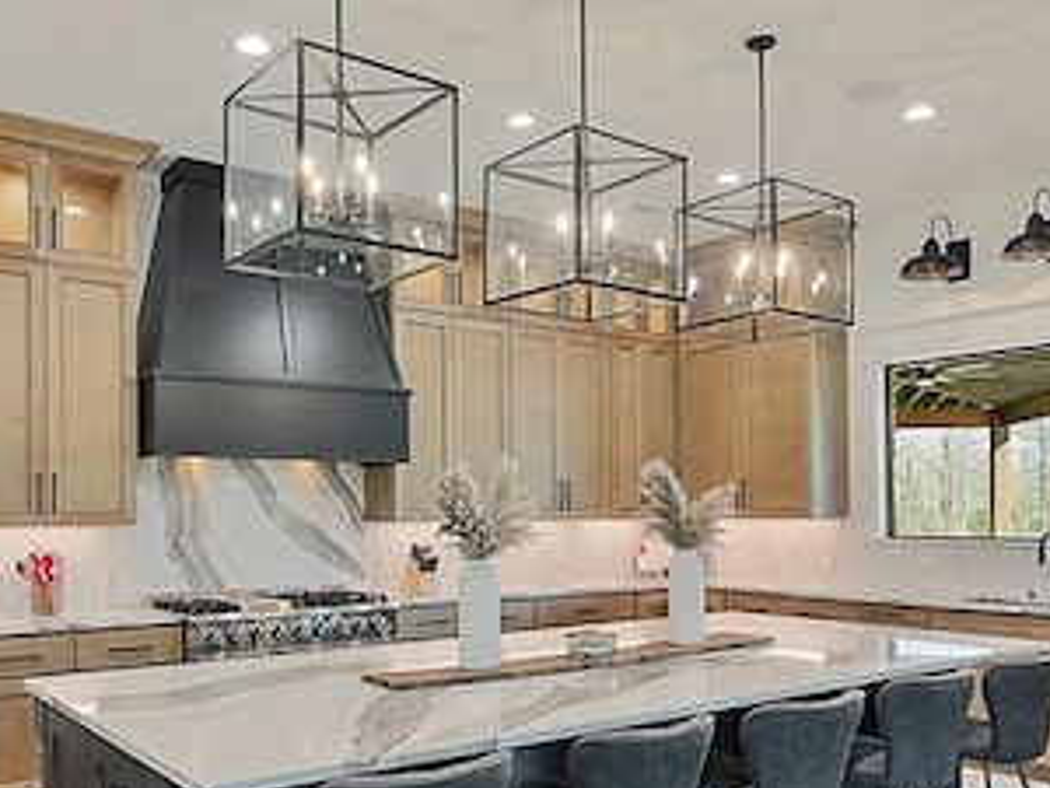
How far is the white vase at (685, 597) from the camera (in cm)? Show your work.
Opposite edges: (687, 549), (687, 644)
True size ≈ 35.8 cm
Size in pixels = 644 - 549 = 95 px
Focal length ≈ 1110 px
Depth = focal length · true size / size in pixels = 1110 · 35.8 / 95 = 418.3 cm
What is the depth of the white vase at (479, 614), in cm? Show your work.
Opposite edges: (478, 559), (481, 670)
True size ≈ 35.3 cm
Size in pixels = √((481 - 478)² + (670 - 559)²) = 111 px
Depth = focal length · true size / size in pixels = 1110 · 35.3 / 111 = 353.0 cm
